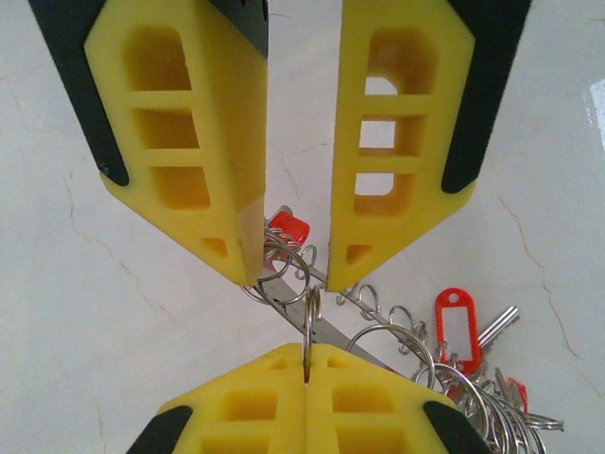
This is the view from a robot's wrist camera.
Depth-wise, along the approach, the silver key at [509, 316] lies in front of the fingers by 101 mm.
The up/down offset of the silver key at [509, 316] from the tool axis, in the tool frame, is 67 mm down.
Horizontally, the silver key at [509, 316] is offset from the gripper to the right.
